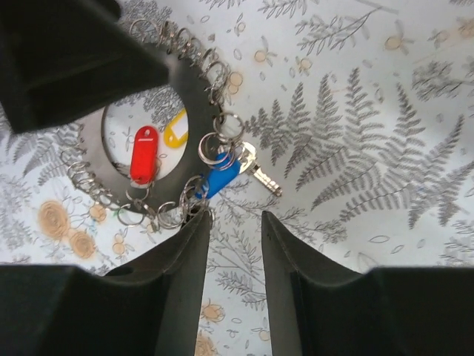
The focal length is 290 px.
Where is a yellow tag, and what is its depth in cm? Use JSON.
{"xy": [175, 136], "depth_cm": 23.9}
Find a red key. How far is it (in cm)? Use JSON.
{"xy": [145, 144], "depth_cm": 24.3}
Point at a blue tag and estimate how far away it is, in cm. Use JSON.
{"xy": [218, 178], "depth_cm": 23.1}
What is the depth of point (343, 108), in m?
0.201
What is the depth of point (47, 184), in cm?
28.6
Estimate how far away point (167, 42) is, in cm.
23.3
